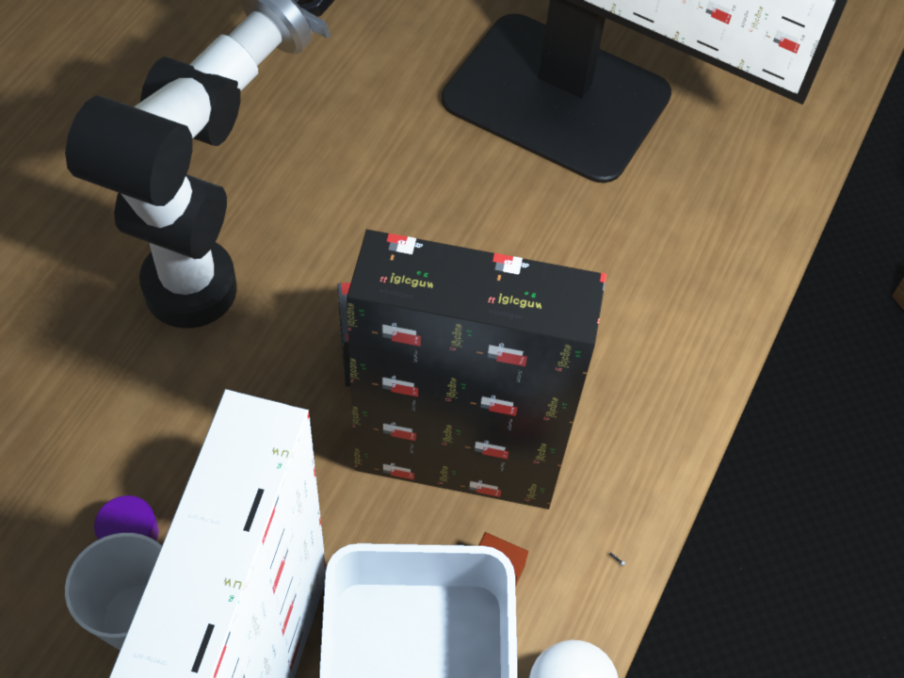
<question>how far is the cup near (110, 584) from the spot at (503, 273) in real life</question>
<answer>44.1 centimeters</answer>
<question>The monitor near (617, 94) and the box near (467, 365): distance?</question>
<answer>55.6 centimeters</answer>
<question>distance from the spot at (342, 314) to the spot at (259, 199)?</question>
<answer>23.1 centimeters</answer>
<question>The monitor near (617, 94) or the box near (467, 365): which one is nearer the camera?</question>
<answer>The box</answer>
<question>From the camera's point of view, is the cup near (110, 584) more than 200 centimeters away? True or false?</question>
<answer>False</answer>
